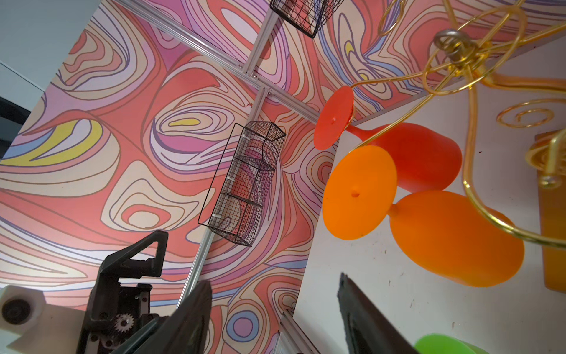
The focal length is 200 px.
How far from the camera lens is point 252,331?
0.714 m

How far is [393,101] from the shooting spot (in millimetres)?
645

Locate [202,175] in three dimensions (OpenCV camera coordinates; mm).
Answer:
(-242, -2, 691)

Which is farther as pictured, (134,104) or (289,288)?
(289,288)

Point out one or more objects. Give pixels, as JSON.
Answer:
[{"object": "hook wire", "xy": [465, 181]}]

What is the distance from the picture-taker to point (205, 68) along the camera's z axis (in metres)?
0.724

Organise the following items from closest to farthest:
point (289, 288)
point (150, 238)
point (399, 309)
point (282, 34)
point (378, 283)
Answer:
point (150, 238)
point (399, 309)
point (378, 283)
point (282, 34)
point (289, 288)

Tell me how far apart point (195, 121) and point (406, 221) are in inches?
26.87

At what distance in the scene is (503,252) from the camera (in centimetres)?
16.9

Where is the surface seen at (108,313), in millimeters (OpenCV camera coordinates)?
(-170, 133, 206)

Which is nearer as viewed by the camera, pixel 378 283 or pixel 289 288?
pixel 378 283

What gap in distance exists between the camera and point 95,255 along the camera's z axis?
0.573m

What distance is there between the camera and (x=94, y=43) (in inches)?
24.00

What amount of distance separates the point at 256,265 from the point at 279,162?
1.250 ft

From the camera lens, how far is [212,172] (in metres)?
0.704

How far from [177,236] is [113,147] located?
0.323 m

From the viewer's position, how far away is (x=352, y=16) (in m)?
0.476

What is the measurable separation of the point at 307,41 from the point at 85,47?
0.671 metres
